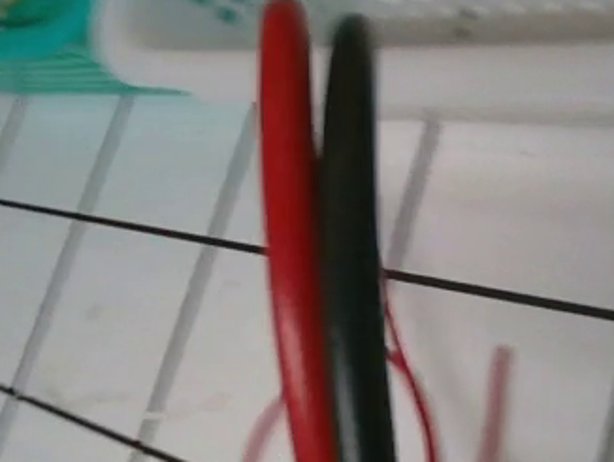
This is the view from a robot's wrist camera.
**What's the distance from my viewpoint to the surface at (400, 359)? Measure in mm. Answer in a sentence.**
The surface at (400, 359) lies at roughly 283 millimeters from the camera.

**how much further back is the surface at (419, 200) compared to the surface at (579, 366)
Measure in mm. Answer in a sentence.**
Behind the surface at (579, 366), at a greater camera distance, sits the surface at (419, 200), by 58 millimeters.

**If I'm looking through this camera, how far away is the surface at (17, 157)? Measure in mm. Answer in a sentence.**
Seen from the camera, the surface at (17, 157) lies at a depth of 475 millimeters.

**Is the surface at (564, 359) less than 100 millimeters from the camera?**
Nope

**How far away from the viewer does the surface at (524, 330) sit? Measure in mm. Answer in a sentence.**
The camera is separated from the surface at (524, 330) by 261 millimeters.

**From where this photo was taken, how far away is the surface at (42, 312)? Measure in mm. Answer in a sentence.**
From the look of it, the surface at (42, 312) is 411 millimeters from the camera.

**From the surface at (579, 366), how far is the surface at (400, 359)? Measure in mm. Answer in a sentence.**
The real-world distance between the surface at (579, 366) and the surface at (400, 359) is approximately 68 millimeters.

